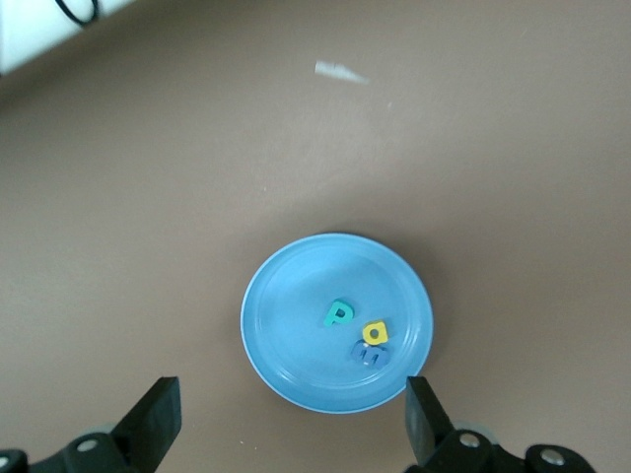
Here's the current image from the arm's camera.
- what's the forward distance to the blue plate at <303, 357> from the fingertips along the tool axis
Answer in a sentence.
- The forward distance from the fingertips along the gripper's pointing direction to the blue plate at <303, 357> is 9.8 in.
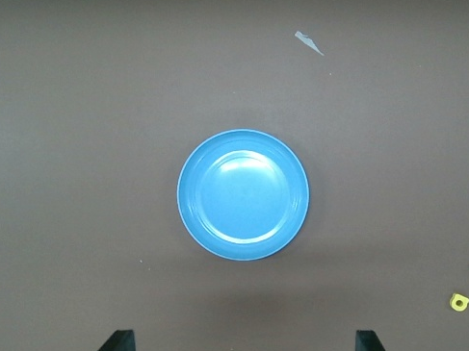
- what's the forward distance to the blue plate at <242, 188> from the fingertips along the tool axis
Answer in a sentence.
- The forward distance from the fingertips along the gripper's pointing direction to the blue plate at <242, 188> is 16.4 in.
